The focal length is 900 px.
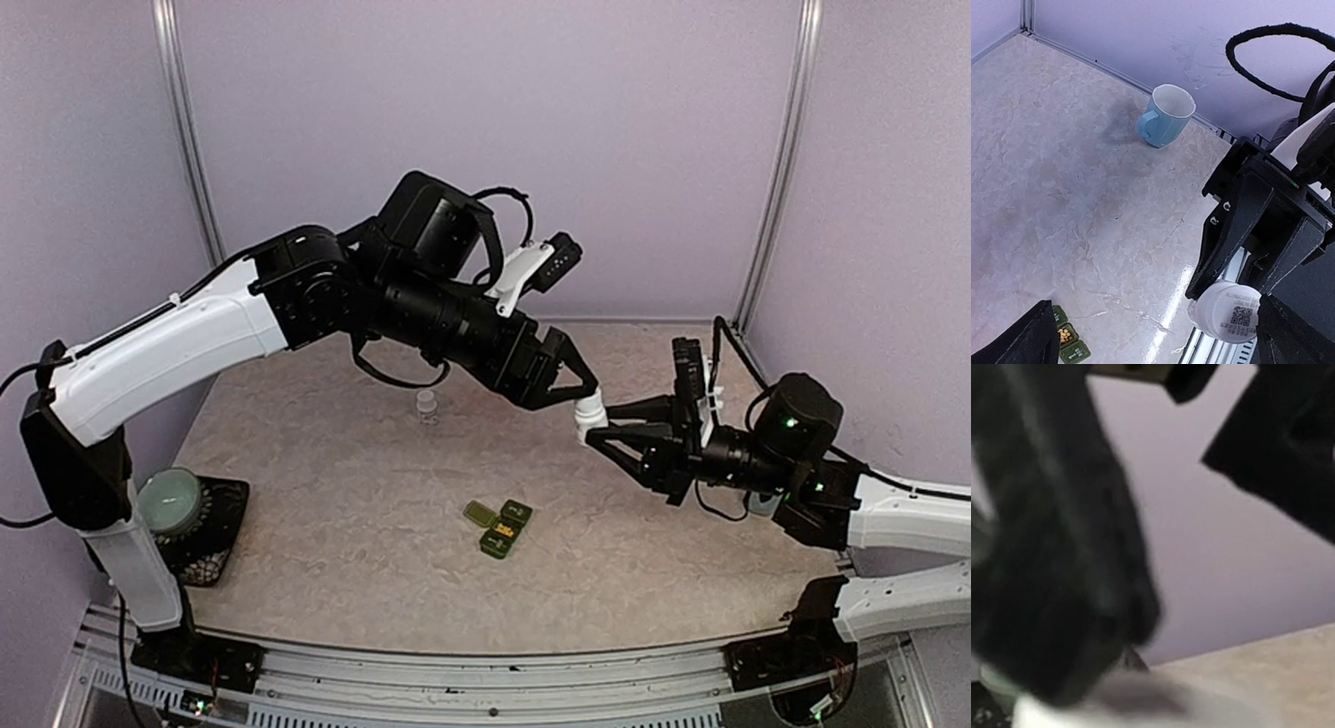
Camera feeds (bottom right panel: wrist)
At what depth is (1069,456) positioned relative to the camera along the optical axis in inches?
2.91

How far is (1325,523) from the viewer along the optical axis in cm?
16.2

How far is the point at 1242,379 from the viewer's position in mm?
813

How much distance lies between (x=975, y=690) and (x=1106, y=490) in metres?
0.728

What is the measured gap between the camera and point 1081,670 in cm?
7.5

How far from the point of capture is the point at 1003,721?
2.424 feet

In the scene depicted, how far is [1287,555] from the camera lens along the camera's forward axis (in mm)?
874

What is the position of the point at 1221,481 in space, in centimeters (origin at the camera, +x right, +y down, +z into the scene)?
(6.3, -6.0, 83.3)

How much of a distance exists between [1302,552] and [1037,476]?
2.682ft

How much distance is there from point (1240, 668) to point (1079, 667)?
73.5 centimetres

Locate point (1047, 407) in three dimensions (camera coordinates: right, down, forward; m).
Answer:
(-0.009, -0.012, 0.075)

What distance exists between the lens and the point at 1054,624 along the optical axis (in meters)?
0.075

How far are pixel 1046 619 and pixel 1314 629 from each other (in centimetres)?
79.7

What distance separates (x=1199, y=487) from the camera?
830 millimetres

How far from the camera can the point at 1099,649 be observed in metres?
0.073

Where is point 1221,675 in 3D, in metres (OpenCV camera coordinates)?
(0.060, 0.115, 0.790)
